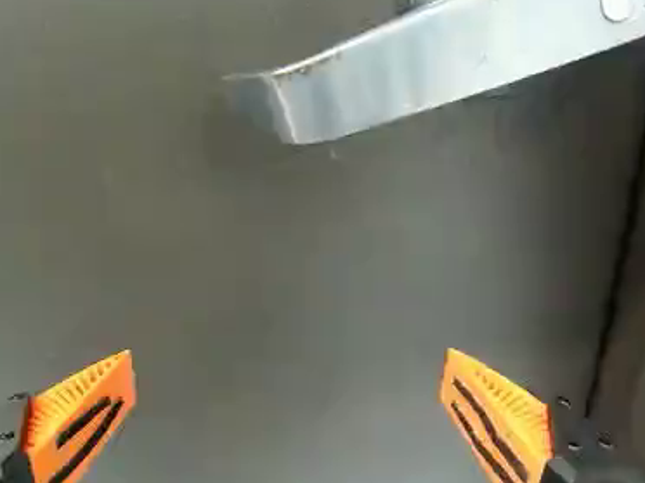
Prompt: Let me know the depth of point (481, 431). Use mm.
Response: 153 millimetres

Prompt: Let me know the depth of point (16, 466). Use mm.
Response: 100 millimetres

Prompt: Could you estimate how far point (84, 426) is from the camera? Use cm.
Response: 13.5 centimetres

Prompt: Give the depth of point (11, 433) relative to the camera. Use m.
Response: 0.109 metres

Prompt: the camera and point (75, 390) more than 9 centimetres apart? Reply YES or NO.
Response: YES

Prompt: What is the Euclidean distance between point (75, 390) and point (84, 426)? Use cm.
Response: 1.3 centimetres

